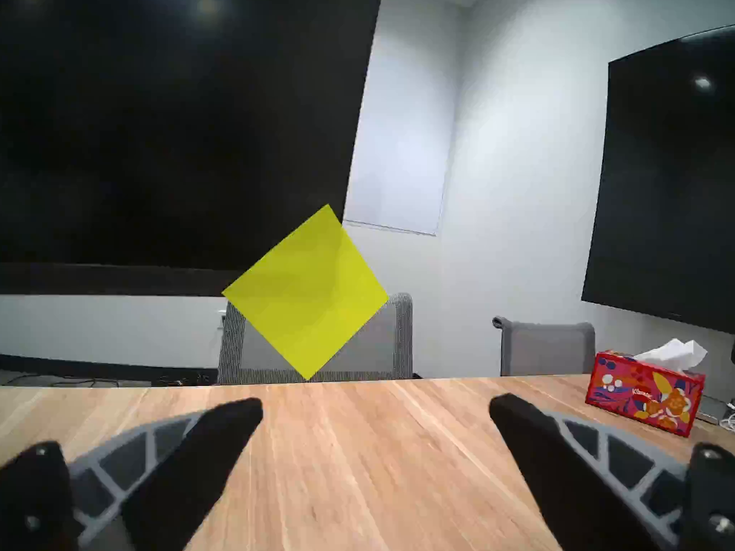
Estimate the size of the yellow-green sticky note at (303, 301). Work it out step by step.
Actual span ≈ 7.6 cm
Edges: (263, 337), (359, 253)
Span in the image = √((359 - 263)² + (337 - 253)²) = 128 px
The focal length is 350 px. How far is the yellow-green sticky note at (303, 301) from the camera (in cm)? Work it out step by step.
Distance = focal length × actual span / span in the image = 350 × 7.6 / 128 = 20.8 cm
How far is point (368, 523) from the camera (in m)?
0.330
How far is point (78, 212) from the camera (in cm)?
12.7
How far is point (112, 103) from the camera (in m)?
0.122
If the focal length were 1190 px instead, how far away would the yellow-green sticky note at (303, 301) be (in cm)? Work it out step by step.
Distance = focal length × actual span / span in the image = 1190 × 7.6 / 128 = 70.7 cm
